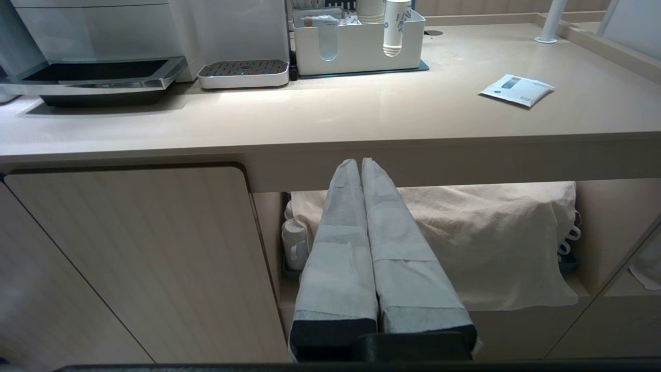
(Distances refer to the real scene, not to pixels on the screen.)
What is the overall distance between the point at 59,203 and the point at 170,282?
0.272 meters

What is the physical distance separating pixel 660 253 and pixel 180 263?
1.197m

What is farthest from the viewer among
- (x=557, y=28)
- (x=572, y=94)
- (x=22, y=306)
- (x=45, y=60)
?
(x=557, y=28)

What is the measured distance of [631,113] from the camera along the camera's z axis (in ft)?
1.905

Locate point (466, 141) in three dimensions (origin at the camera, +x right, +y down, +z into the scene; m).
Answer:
(0.219, -0.078, 0.537)

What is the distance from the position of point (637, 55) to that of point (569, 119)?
14.15 inches

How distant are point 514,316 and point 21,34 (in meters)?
1.334

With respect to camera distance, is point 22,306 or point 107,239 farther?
point 22,306

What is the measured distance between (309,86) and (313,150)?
0.765 ft

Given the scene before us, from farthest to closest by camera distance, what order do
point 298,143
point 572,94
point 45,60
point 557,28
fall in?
point 557,28 → point 45,60 → point 572,94 → point 298,143

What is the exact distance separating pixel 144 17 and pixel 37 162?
0.333 meters

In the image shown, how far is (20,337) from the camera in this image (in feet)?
2.976

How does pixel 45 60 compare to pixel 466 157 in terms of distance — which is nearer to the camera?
pixel 466 157

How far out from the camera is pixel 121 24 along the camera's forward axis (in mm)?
660

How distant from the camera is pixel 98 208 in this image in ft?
1.992

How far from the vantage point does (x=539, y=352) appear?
3.457 feet

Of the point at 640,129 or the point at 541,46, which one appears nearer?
the point at 640,129

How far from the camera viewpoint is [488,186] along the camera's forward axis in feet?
2.886

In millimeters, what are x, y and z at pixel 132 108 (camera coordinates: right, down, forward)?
(-388, -161, 657)

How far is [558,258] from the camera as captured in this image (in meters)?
0.849

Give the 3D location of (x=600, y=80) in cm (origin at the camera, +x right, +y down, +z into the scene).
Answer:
(56.8, -22.8, 69.5)

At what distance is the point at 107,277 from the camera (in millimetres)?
747

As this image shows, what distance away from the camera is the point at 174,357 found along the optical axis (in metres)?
0.986
